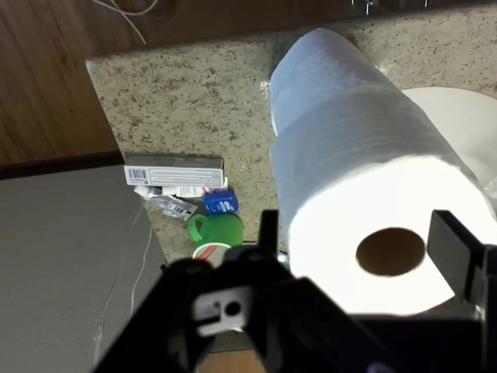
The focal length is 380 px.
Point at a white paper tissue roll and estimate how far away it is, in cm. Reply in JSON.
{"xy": [369, 169], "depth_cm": 20.1}
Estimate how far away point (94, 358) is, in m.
0.789
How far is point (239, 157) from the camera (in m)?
0.586
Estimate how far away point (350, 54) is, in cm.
37.9
